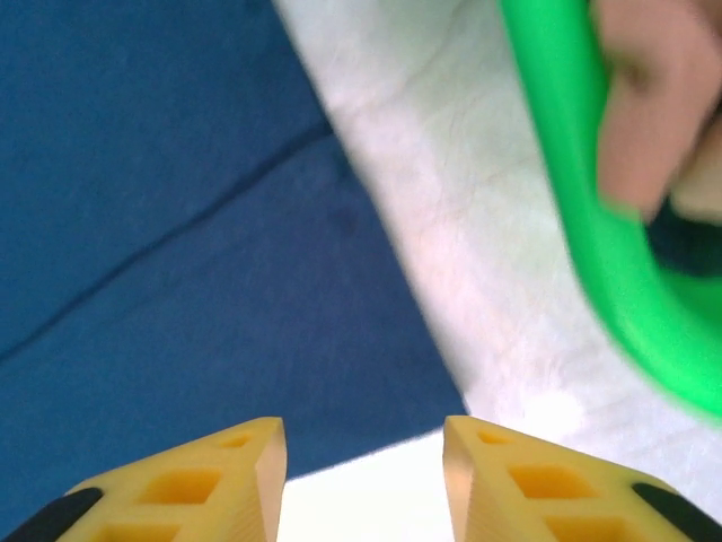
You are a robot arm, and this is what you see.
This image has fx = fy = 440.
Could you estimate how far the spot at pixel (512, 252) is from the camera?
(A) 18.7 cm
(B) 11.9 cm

A

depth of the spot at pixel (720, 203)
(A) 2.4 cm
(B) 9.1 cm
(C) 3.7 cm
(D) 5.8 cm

B

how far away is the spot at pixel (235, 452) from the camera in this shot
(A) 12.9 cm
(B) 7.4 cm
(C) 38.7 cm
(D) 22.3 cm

B

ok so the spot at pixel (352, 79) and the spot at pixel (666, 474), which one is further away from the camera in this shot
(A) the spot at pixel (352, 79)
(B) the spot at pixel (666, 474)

B

